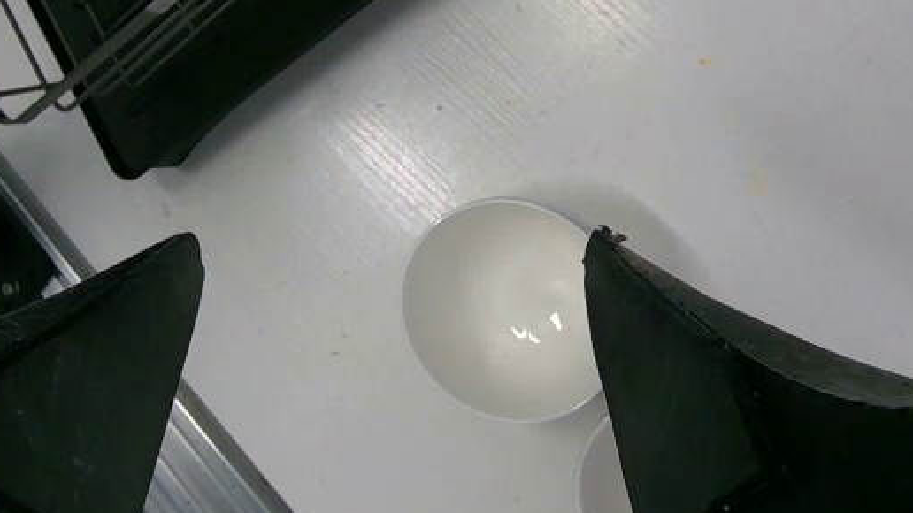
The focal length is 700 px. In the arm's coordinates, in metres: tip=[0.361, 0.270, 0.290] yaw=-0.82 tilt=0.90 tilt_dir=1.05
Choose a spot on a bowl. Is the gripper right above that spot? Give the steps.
Bowl: at (496, 319)
Spot straight below the gripper: (576, 184)
Offset right in the image ≈ -0.047 m
Offset up in the image ≈ -0.084 m
Image right, in the arm's axes = (cos(yaw), sin(yaw)) = (cos(-0.82), sin(-0.82)) = (0.682, -0.731)
Image up, in the arm's axes = (-sin(yaw), cos(yaw)) = (0.731, 0.682)
Move = offset right * image right + offset up * image up = -0.047 * (0.682, -0.731) + (-0.084) * (0.731, 0.682) = (-0.093, -0.023) m
New position = tip + move = (0.361, 0.270) + (-0.093, -0.023) = (0.268, 0.247) m
Distance to move = sqrt((-0.093)^2 + (-0.023)^2) = 0.096 m
Lined up (within 0.02 m)? 0.096 >= 0.02, so no
